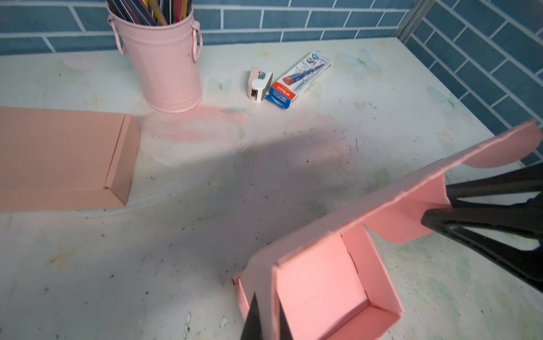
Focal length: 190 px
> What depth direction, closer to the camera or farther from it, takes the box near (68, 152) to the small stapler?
farther
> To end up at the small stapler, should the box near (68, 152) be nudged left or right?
right
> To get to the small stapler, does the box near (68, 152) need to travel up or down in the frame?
up
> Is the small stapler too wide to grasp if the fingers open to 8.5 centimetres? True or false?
false
